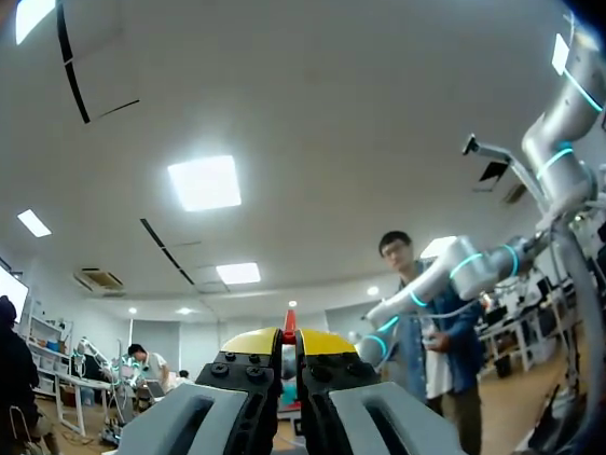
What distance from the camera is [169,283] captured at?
128.23 inches

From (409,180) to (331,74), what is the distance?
1523mm

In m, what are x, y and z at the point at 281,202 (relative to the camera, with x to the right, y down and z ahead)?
(-0.212, -0.257, 2.302)

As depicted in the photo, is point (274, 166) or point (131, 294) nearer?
point (274, 166)

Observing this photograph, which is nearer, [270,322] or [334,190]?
[334,190]

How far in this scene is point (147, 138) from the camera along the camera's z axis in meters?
1.388

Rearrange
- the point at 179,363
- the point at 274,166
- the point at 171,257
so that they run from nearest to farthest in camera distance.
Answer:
the point at 274,166, the point at 171,257, the point at 179,363

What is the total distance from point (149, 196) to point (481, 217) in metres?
5.279

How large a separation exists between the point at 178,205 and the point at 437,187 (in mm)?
3012

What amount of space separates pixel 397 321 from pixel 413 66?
1.720 metres

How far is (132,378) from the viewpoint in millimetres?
1829

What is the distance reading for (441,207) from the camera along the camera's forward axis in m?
2.935

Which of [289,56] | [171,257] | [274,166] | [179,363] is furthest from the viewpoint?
[179,363]

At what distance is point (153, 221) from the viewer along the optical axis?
83.47 inches

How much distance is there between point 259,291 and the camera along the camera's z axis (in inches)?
152.94

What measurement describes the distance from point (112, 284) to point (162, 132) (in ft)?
11.026

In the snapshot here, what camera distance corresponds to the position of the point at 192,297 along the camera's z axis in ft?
12.006

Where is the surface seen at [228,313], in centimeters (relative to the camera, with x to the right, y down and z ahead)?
(-160.9, 186.1, 451.9)

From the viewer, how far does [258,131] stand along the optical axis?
1611 millimetres

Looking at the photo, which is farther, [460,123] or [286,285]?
[286,285]

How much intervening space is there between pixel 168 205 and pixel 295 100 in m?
1.560

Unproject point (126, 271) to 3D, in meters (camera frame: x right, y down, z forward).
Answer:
(-2.751, 0.680, 2.753)

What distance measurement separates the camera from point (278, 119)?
1.560m
